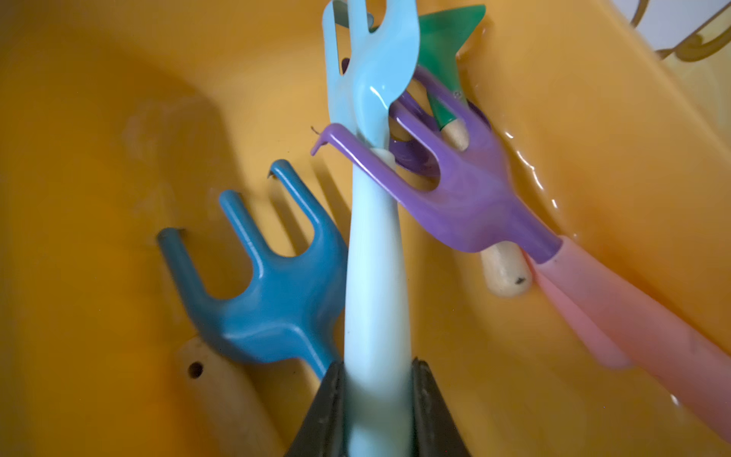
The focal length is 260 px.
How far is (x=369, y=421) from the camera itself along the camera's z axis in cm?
7.2

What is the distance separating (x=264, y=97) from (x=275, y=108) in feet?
0.036

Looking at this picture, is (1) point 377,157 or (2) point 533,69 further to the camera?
(2) point 533,69

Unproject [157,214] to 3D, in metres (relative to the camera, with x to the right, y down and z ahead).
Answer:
(-0.118, -0.008, 0.140)

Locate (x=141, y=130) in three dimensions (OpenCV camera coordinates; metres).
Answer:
(-0.134, -0.054, 0.148)

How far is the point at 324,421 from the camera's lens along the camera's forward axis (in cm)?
6.6

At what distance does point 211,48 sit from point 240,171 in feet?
0.223

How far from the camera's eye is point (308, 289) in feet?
0.381

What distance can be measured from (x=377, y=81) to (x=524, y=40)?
99 mm

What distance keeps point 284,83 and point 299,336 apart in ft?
0.503

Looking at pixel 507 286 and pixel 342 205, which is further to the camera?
pixel 342 205

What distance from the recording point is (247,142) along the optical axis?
16.1cm

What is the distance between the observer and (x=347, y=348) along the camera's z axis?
0.275 ft

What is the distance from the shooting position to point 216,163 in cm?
15.5

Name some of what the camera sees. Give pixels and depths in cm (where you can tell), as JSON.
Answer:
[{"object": "light blue hand rake", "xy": [375, 238]}, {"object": "dark blue rake", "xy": [276, 301], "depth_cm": 11.4}, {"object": "pink handle", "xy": [466, 190], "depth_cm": 10.5}]

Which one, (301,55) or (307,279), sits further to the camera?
(301,55)

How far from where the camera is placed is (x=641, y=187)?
0.121 m

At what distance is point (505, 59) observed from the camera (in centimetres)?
15.6
